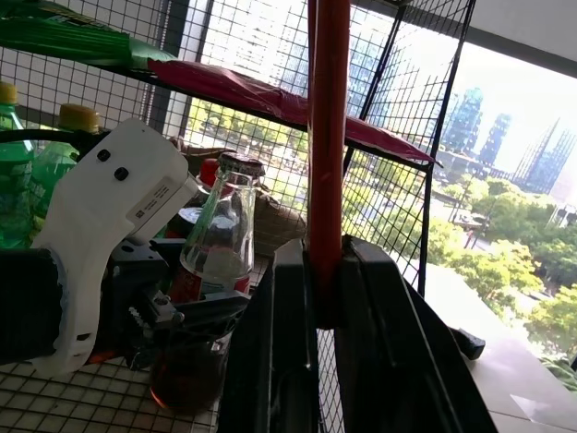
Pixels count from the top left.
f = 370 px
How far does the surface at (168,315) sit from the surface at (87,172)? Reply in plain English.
Roughly 2.8 inches.
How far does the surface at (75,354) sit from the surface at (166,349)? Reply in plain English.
Roughly 1.6 inches.
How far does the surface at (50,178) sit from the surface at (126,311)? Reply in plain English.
Roughly 8.6 inches.
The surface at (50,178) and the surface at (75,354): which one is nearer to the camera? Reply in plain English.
The surface at (75,354) is closest.
